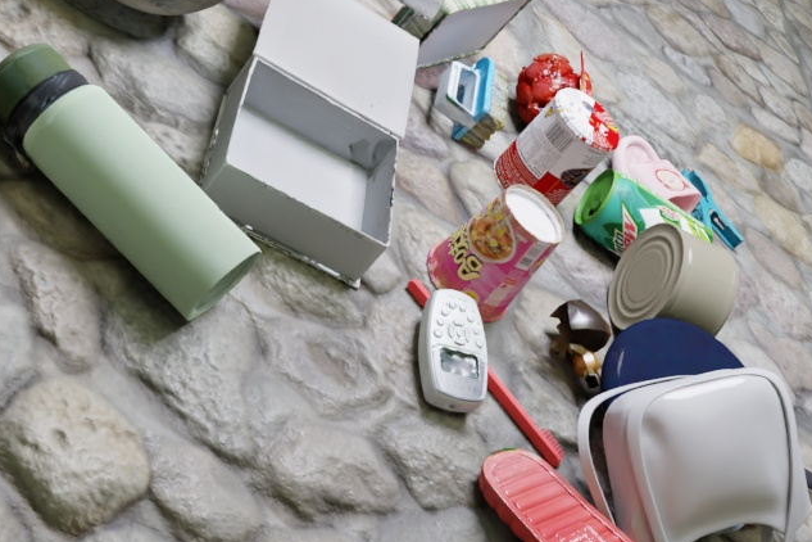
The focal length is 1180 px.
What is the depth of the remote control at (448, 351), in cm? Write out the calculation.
Edge pixels: (453, 289), (453, 412)
Actual size across the view: about 10.7 cm
Size in the image = 412 - 289 = 123 px
Depth = focal length * actual size / size in the image = 1180 * 10.7 / 123 = 102.7 cm
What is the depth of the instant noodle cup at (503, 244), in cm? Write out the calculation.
Edge pixels: (528, 186), (445, 288)
Actual size across the view: about 12.5 cm
Size in the image = sqrt((528 - 445)^2 + (288 - 186)^2) = 132 px
Depth = focal length * actual size / size in the image = 1180 * 12.5 / 132 = 111.7 cm
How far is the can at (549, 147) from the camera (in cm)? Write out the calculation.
Edge pixels: (590, 96), (504, 189)
Actual size across the view: about 13.9 cm
Size in the image = sqrt((590 - 504)^2 + (189 - 96)^2) = 127 px
Depth = focal length * actual size / size in the image = 1180 * 13.9 / 127 = 129.1 cm
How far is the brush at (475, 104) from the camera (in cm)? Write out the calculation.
Edge pixels: (478, 59), (478, 149)
Actual size across the view: about 10.2 cm
Size in the image = 149 - 59 = 90 px
Depth = focal length * actual size / size in the image = 1180 * 10.2 / 90 = 133.7 cm
